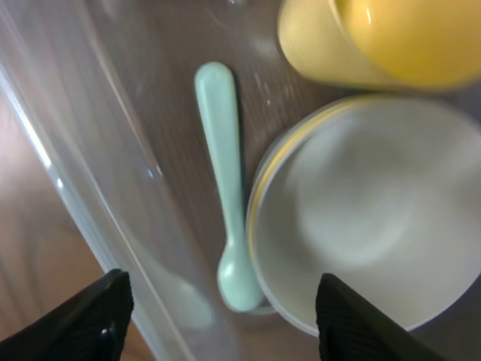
Which side of the image, left or right, is nearer to the yellow cup?
a) left
b) right
b
Which half of the frame is the better place to drop a tool that must not touch the yellow cup, right or left?
a) right
b) left
b
